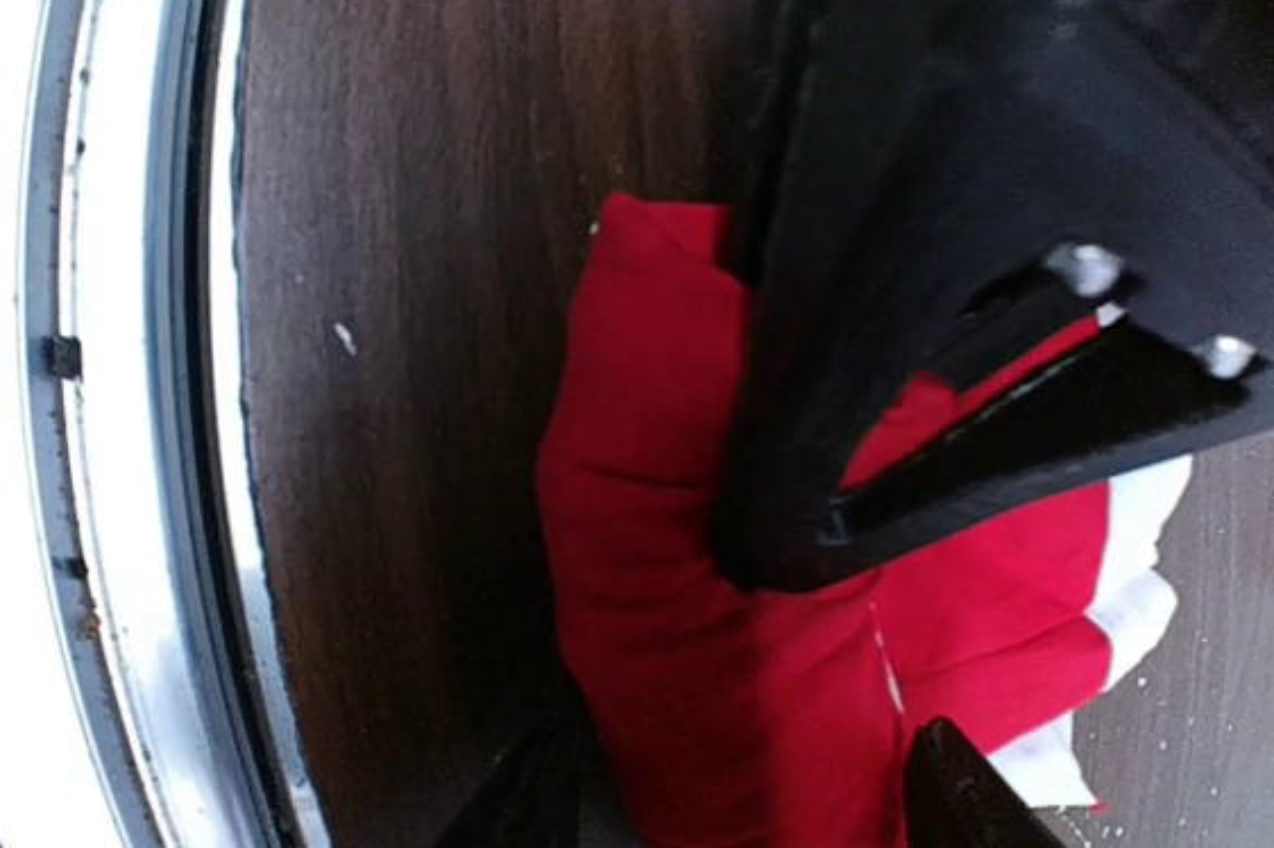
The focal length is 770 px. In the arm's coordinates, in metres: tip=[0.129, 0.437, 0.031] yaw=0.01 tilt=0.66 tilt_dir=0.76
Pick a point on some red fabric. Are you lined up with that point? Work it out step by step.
Red fabric: at (753, 726)
Going straight down, the gripper lands at: (743, 760)
Error right in the image ~ 0.001 m
Error up in the image ~ 0.006 m
Image right, in the arm's axes = (cos(yaw), sin(yaw)) = (cos(0.01), sin(0.01)) = (1.000, 0.010)
Image up, in the arm's axes = (-sin(yaw), cos(yaw)) = (-0.010, 1.000)
Move = error right * image right + error up * image up = 0.001 * (1.000, 0.010) + 0.006 * (-0.010, 1.000) = (0.001, 0.006) m
Target = tip + move = (0.129, 0.437) + (0.001, 0.006) = (0.130, 0.443) m
Length of the move = sqrt(0.001**2 + 0.006**2) = 0.006 m
Lined up (within 0.02 m)? 0.006 < 0.02, so yes
